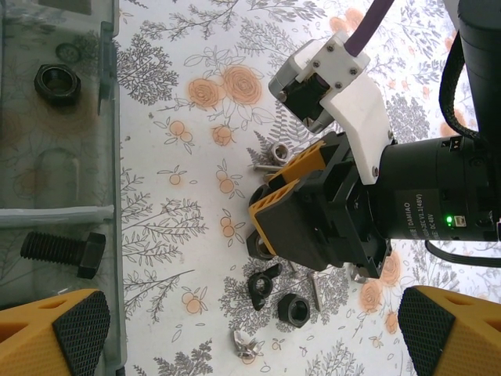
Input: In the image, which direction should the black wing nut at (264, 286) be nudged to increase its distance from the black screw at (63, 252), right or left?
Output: right
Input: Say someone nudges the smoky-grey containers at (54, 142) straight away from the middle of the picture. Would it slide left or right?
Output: left
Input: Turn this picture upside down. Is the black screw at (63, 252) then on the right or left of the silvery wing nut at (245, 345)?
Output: right
